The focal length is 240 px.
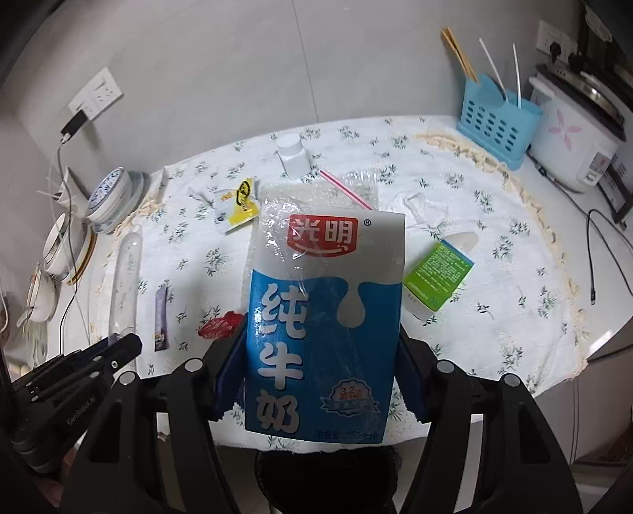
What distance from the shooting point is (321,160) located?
401 millimetres

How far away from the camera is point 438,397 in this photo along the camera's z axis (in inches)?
2.48

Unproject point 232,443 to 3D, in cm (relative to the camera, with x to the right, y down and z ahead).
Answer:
(-10.8, 22.3, 21.5)

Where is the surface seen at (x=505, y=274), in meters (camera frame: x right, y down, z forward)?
(0.244, 0.022, 0.258)

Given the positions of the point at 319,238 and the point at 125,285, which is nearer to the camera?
the point at 319,238

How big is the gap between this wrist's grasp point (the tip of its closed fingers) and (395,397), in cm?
16.2

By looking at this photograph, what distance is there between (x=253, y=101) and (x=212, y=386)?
49.3cm

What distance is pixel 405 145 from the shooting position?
1.293ft

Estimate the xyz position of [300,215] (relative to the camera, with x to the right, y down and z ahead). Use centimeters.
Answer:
(-1.0, -1.8, 10.3)

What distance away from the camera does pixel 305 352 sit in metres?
0.09

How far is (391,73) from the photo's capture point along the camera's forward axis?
35.6 centimetres

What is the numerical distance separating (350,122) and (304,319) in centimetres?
47.1

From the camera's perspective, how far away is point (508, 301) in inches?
9.52

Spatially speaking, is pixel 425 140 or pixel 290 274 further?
pixel 425 140

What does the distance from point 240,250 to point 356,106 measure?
36.5 cm

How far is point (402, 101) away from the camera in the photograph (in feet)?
1.35

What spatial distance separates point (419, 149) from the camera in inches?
15.15

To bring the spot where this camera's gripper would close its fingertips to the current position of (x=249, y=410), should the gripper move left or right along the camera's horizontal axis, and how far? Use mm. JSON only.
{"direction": "left", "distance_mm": 33}

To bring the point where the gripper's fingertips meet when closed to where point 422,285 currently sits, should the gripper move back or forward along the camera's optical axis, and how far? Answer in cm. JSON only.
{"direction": "forward", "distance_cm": 9.6}

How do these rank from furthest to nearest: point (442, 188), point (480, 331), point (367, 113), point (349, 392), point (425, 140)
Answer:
point (367, 113), point (425, 140), point (442, 188), point (480, 331), point (349, 392)

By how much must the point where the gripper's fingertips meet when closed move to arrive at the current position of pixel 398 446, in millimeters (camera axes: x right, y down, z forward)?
(81, 166, 65)

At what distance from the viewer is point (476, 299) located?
0.25m

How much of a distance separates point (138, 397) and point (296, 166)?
0.37 metres

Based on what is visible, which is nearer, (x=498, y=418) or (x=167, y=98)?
(x=498, y=418)

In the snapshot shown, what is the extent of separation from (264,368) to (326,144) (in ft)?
1.38

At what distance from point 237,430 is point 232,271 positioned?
211 mm

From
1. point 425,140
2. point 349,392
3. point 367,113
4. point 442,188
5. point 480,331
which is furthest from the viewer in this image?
point 367,113
